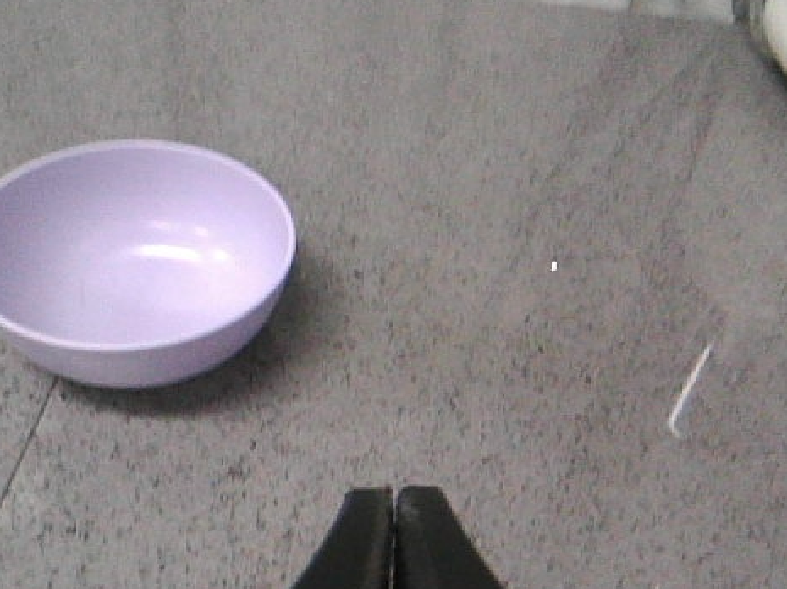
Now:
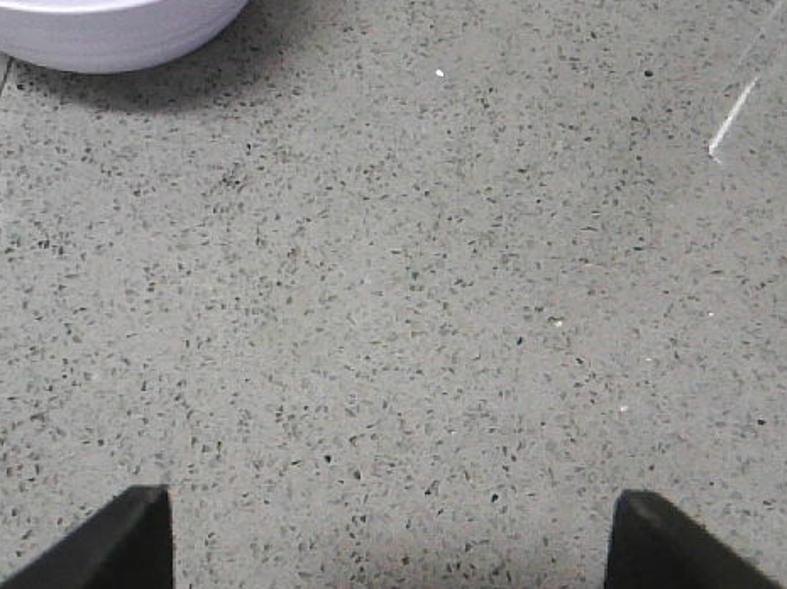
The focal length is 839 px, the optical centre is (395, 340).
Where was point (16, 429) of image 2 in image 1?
out of view
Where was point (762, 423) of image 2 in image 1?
out of view
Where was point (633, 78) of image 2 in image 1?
[575, 383]
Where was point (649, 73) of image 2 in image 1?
[588, 379]
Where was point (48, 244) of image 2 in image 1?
[75, 530]
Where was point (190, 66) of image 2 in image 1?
[207, 378]
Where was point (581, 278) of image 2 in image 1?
[541, 554]
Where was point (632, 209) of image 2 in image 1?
[581, 493]
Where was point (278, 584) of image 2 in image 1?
out of view
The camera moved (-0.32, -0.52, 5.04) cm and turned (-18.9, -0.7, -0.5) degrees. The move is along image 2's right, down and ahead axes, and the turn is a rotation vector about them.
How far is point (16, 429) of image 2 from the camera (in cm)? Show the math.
Match in image 1: out of view, so can't triangulate
Depth ≈ 25.1 cm
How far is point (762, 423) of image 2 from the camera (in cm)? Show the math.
Match in image 1: out of view, so can't triangulate
Depth ≈ 27.5 cm
